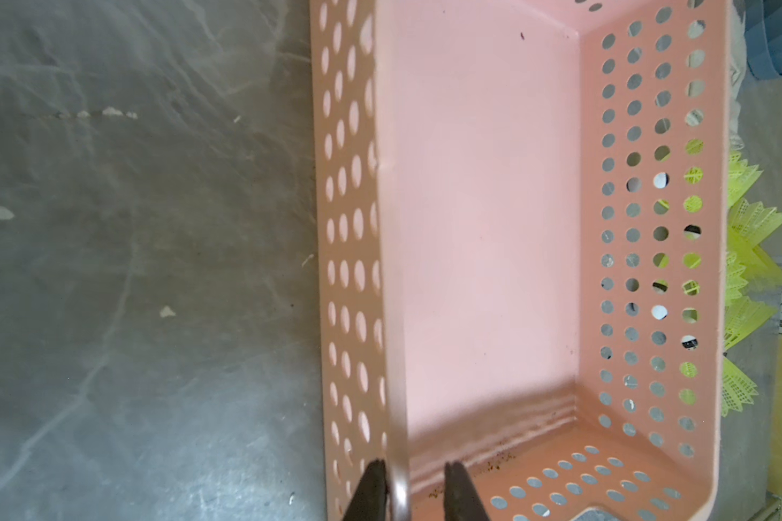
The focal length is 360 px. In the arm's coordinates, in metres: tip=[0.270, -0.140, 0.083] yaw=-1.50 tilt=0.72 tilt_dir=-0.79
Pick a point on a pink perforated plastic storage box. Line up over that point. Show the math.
Pink perforated plastic storage box: at (523, 96)
Spot straight below the gripper: (407, 479)
Error right in the picture ≈ 0.130 m
Error up in the picture ≈ 0.152 m
Picture right, in the arm's axes = (cos(yaw), sin(yaw)) = (cos(-1.50), sin(-1.50)) = (0.071, -0.997)
Picture up, in the arm's axes = (-sin(yaw), cos(yaw)) = (0.997, 0.071)
Move = error right × picture right + error up × picture up = 0.130 × (0.071, -0.997) + 0.152 × (0.997, 0.071) = (0.161, -0.119) m
Target = tip + move = (0.270, -0.140) + (0.161, -0.119) = (0.431, -0.259) m
Distance to move = √(0.161² + (-0.119)²) = 0.200 m
Already lined up (within 0.02 m)? 0.200 ≥ 0.02, so no
